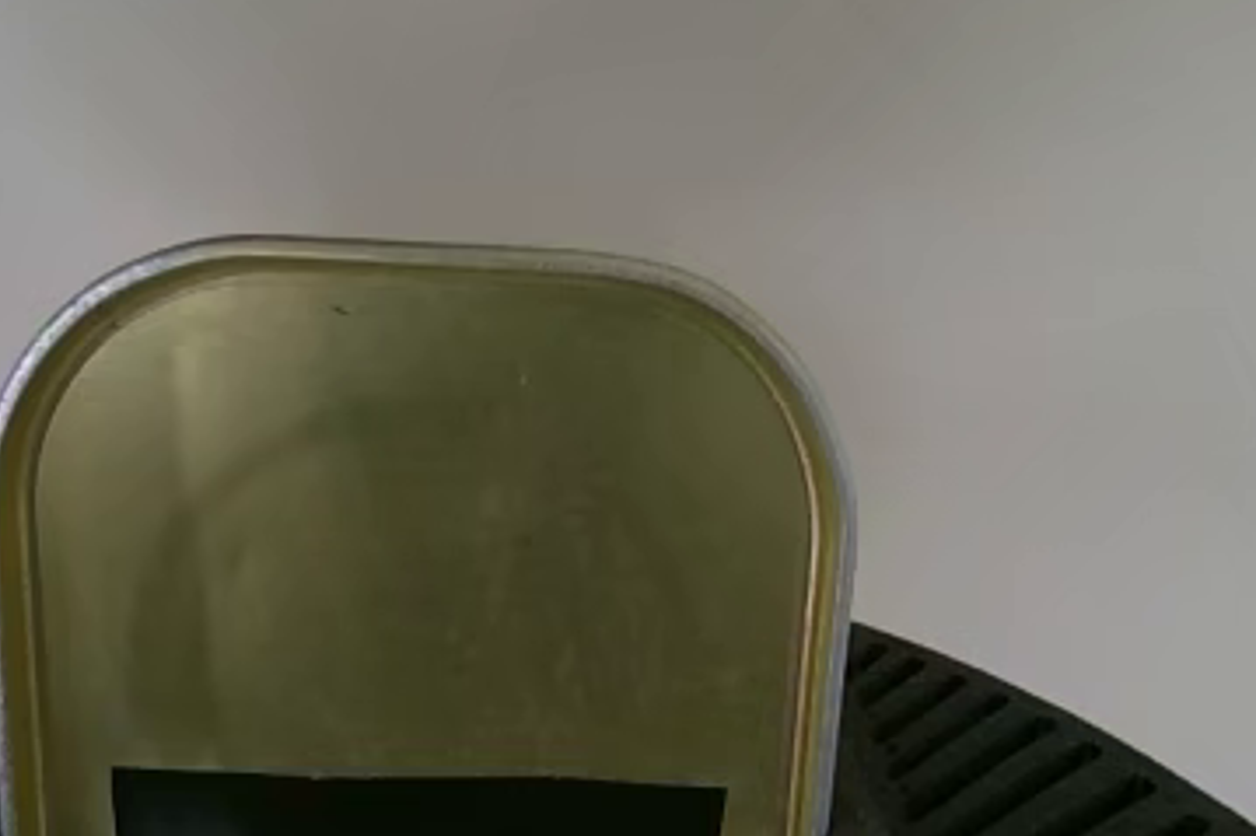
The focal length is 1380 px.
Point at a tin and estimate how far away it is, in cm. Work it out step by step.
Location: (411, 536)
Edges: (5, 823), (823, 823)
Size in the image = 823 - 5 = 818 px
True size: about 5.3 cm
Distance from the camera = focal length * true size / size in the image = 1380 * 5.3 / 818 = 8.9 cm
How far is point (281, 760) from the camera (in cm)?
8.9
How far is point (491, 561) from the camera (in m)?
0.087
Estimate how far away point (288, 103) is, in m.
0.184
